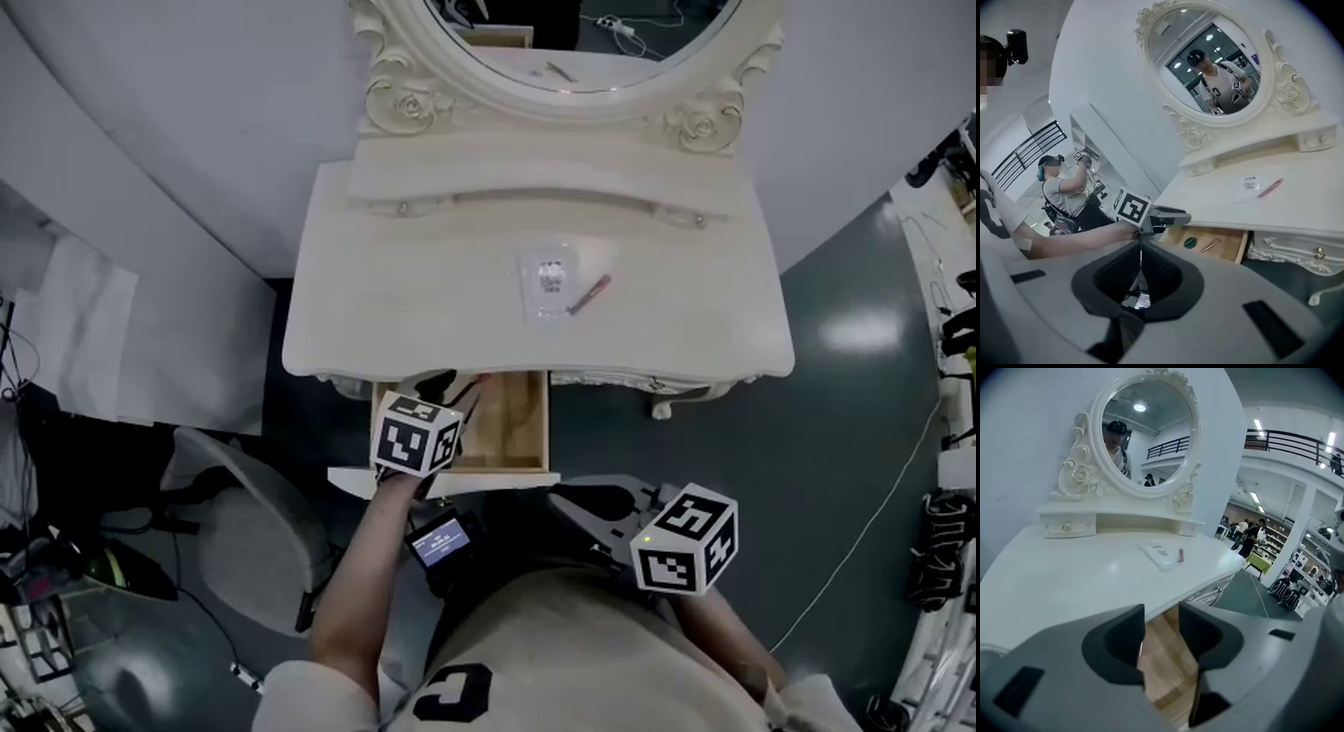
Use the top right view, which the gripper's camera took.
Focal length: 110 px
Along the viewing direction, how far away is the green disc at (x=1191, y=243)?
42.2 cm
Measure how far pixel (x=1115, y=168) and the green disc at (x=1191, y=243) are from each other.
94.7 cm
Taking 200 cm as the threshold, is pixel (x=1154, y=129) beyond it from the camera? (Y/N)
N
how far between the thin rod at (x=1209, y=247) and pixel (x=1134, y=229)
31.5 cm
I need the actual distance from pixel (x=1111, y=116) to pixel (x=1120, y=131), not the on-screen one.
18.2 cm
